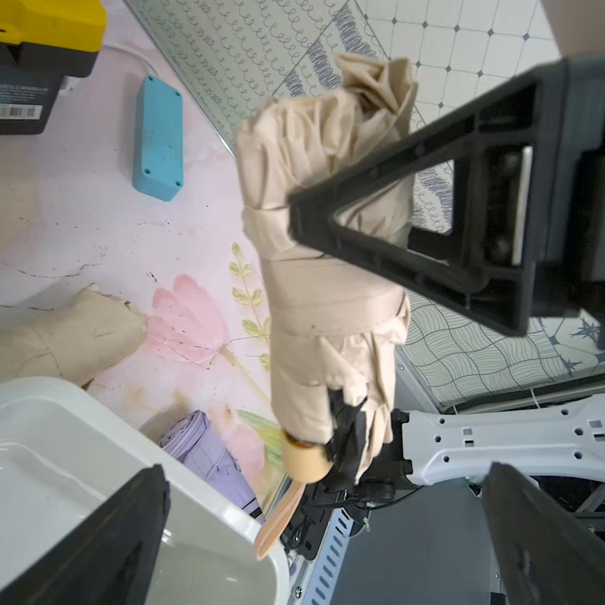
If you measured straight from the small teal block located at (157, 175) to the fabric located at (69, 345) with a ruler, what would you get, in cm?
Best guess: 22.4cm.
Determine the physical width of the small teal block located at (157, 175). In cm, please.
Looks like 5.5cm.
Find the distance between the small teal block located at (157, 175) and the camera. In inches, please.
About 16.1in from the camera.
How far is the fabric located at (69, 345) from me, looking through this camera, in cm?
About 26.6cm from the camera.
